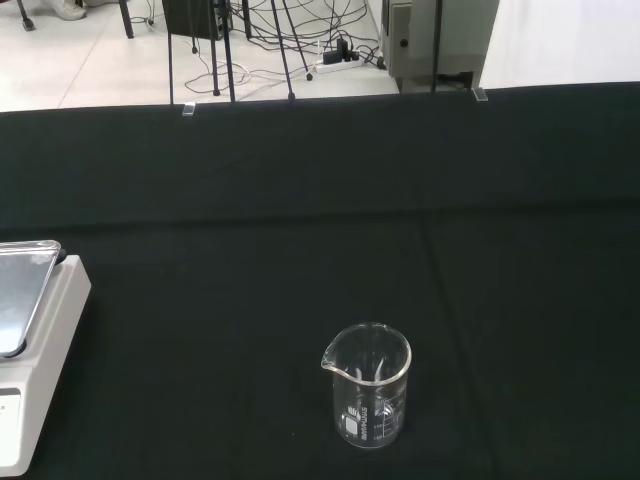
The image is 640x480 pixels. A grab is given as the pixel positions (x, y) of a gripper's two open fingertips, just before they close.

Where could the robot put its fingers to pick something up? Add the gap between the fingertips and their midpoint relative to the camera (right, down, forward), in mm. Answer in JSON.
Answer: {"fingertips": [[313, 368], [418, 375]], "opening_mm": 90, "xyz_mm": [37, 114, 528]}

